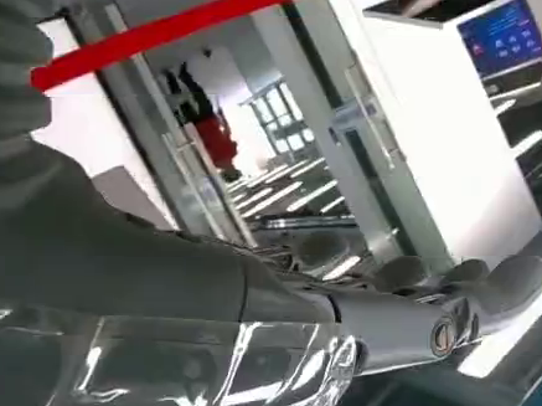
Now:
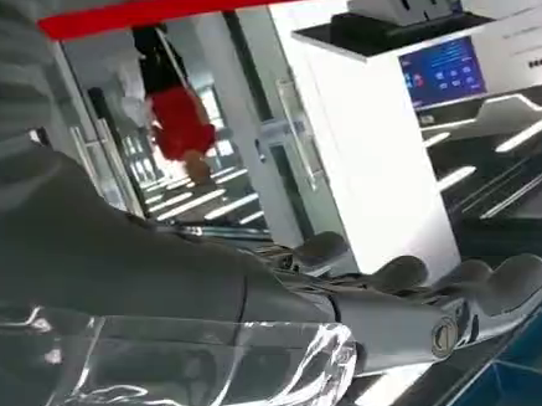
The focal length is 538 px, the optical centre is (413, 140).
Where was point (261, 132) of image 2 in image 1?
[333, 119]
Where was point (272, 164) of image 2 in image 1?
[348, 150]
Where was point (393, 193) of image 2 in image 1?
[469, 164]
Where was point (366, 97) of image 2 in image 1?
[434, 70]
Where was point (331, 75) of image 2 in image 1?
[395, 53]
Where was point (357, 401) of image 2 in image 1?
[460, 368]
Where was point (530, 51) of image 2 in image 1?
out of view
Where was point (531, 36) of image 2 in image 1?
out of view
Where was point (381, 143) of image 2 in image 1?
[451, 116]
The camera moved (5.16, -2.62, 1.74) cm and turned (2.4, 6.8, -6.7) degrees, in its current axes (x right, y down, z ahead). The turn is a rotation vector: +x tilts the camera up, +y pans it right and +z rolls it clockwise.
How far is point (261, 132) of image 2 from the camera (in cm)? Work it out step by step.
In image 1: (333, 119)
Lens distortion: small
With the camera's turn undone = (333, 119) rotated by (-2.4, -6.8, 6.7) degrees = (268, 128)
Parallax in x = 268 − 261 = 7 px, too small to triangulate
Depth by eye ≈ 364.0 cm
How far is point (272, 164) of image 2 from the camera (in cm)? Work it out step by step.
In image 1: (348, 150)
Lens distortion: small
With the camera's turn undone = (348, 150) rotated by (-2.4, -6.8, 6.7) degrees = (280, 161)
Parallax in x = 280 − 272 = 8 px, too small to triangulate
Depth by eye ≈ 366.5 cm
